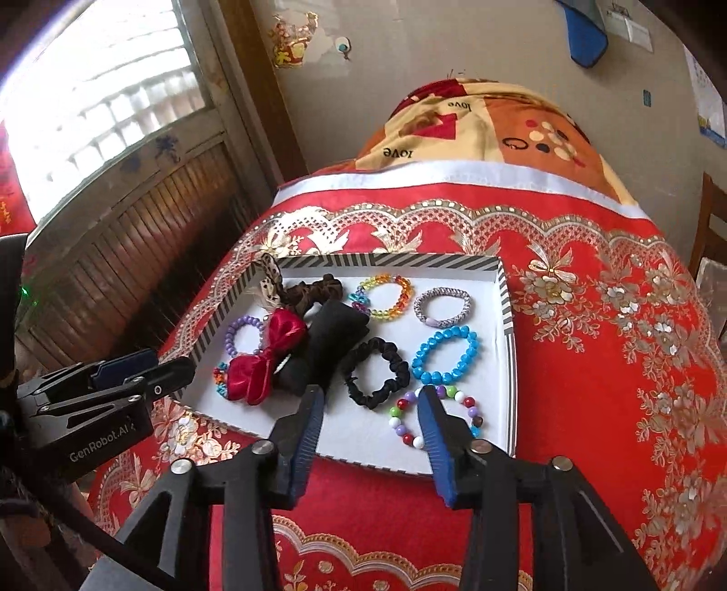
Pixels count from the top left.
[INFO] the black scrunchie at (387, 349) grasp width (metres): 0.056
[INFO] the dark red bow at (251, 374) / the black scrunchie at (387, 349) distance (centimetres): 12.8
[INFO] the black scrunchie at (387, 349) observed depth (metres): 0.262
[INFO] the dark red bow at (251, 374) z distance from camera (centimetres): 23.6
